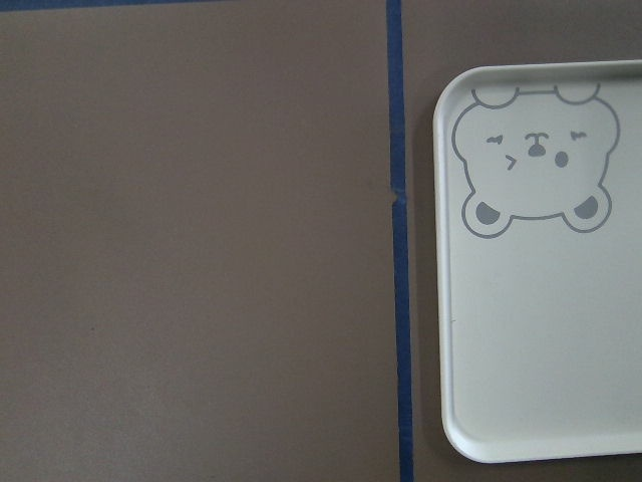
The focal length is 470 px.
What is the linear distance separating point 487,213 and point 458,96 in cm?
8.0

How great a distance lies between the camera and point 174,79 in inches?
12.10

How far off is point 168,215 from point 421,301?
183 millimetres

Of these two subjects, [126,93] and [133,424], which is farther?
[133,424]

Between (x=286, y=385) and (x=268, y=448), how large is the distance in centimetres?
4.8

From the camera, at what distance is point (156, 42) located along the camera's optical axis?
305 millimetres

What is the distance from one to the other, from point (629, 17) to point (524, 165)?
11.8cm

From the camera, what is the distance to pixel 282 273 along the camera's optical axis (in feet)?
1.05

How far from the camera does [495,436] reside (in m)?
0.33

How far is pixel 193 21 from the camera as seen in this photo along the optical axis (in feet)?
1.00

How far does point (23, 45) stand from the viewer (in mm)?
304

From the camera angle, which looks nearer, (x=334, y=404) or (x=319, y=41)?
(x=319, y=41)

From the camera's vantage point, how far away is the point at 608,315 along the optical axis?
324mm

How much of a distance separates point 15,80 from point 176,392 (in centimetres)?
23.5

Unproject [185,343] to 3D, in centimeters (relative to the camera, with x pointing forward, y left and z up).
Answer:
(32.4, 9.5, -7.0)

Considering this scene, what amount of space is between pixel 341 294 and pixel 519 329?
0.13 meters

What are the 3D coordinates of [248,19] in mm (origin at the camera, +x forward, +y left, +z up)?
(304, 48, 146)

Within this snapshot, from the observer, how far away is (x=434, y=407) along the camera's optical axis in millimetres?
330

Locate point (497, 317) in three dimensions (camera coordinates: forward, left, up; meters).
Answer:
(0.323, -0.121, -0.051)

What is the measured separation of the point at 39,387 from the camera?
0.33 metres
